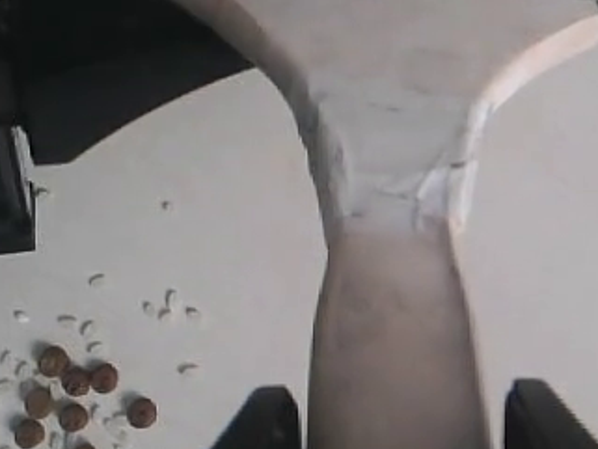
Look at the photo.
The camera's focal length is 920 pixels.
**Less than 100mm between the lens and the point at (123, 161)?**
No

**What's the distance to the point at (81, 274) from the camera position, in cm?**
Roughly 25.8cm.

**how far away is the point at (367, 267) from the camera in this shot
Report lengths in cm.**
It's 11.7cm away.

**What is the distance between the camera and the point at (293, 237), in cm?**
The camera is 24.9cm from the point at (293, 237).

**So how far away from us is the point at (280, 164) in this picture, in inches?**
It's about 9.7in away.

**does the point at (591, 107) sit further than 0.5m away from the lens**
No

